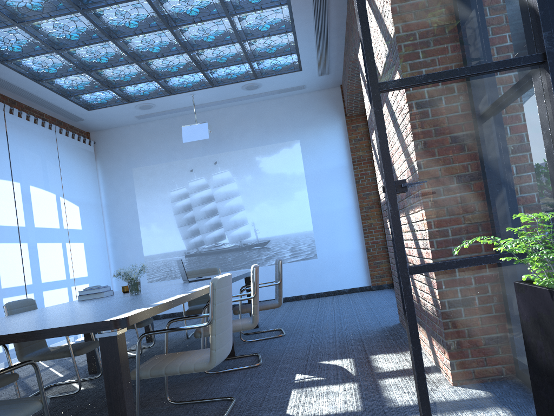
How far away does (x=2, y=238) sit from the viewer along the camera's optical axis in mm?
6676

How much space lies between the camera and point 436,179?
7.01ft

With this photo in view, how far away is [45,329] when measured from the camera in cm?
245

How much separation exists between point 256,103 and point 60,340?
5.58 metres

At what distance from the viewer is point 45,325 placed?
2.68m

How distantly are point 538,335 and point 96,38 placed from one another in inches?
251

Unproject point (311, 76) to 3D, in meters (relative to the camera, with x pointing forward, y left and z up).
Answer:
(8.54, -0.61, 2.69)

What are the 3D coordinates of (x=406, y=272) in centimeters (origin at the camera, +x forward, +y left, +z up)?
(210, -57, -20)

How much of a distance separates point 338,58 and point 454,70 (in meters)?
6.16

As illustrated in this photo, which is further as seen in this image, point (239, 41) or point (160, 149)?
point (160, 149)

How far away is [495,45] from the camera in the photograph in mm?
2122

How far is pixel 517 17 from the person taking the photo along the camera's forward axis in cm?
212

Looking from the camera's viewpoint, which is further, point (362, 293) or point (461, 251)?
point (362, 293)

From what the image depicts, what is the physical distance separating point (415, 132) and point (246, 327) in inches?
110

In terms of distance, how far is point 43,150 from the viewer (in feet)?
26.2

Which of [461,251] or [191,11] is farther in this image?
[191,11]

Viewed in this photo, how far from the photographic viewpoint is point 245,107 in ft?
31.4

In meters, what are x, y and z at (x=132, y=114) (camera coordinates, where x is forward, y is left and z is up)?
(9.18, 2.77, 2.15)

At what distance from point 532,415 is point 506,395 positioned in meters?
0.13

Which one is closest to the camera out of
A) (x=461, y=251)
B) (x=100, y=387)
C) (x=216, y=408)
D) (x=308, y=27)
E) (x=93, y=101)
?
(x=461, y=251)

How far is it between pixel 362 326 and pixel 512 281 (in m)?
3.68

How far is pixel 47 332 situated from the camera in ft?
8.02

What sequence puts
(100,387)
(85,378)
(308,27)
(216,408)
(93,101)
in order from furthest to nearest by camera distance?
(93,101)
(308,27)
(85,378)
(100,387)
(216,408)
